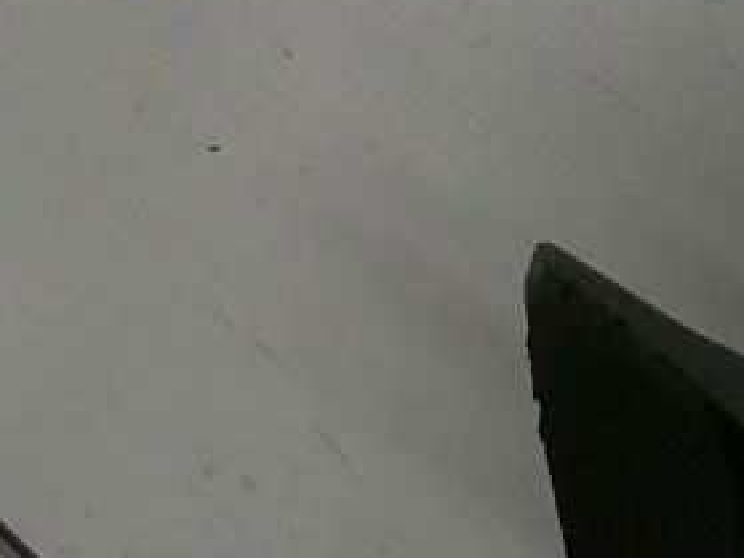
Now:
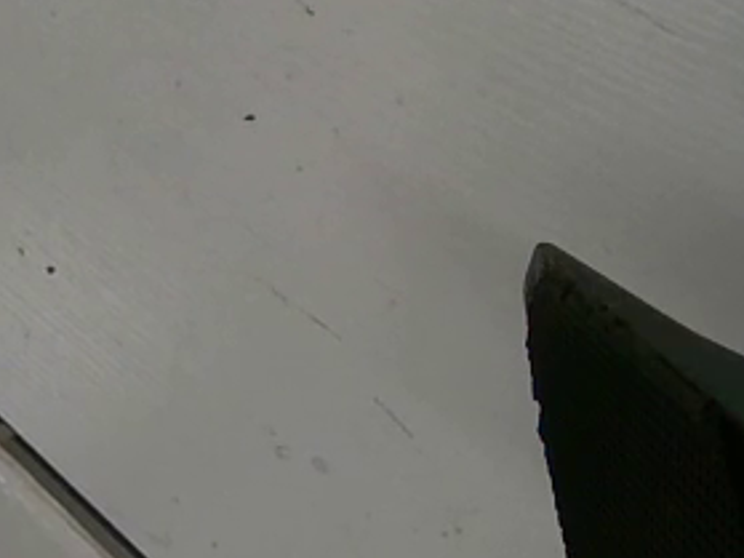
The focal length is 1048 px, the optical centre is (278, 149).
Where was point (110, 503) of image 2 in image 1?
[16, 513]
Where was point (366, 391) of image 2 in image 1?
[305, 416]
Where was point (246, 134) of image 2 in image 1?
[208, 164]
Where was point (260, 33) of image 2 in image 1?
[234, 69]
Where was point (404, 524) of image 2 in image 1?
[328, 544]
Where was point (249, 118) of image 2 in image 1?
[213, 149]
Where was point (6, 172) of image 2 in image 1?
out of view
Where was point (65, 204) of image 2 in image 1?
[1, 214]
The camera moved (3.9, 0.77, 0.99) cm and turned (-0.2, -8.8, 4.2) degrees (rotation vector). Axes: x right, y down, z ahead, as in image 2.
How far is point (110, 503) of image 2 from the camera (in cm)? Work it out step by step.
Match in image 1: (16, 513)
Lens distortion: small
Without the rotation = (16, 513) rotated by (0.2, 8.8, -4.2) degrees = (208, 512)
Shift in x = 208 - 110 = 98 px
Pixels from centre = 208 - 278 = -70 px
Depth = (focal length * move right - pixels from centre * move ahead) / shift = (1048 * 3.9 - (-70) * 0.99) / 98 = (4087.2 - (-69.3)) / 98 = 4156.5 / 98 = 42.4 cm
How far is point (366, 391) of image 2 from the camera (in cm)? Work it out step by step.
Match in image 1: (305, 416)
Lens distortion: small
Without the rotation = (305, 416) rotated by (0.2, 8.8, -4.2) degrees = (488, 408)
Shift in x = 488 - 366 = 122 px
Pixels from centre = 488 - 278 = 210 px
Depth = (focal length * move right - pixels from centre * move ahead) / shift = (1048 * 3.9 - 210 * 0.99) / 122 = (4087.2 - 207.9) / 122 = 3879.3 / 122 = 31.8 cm
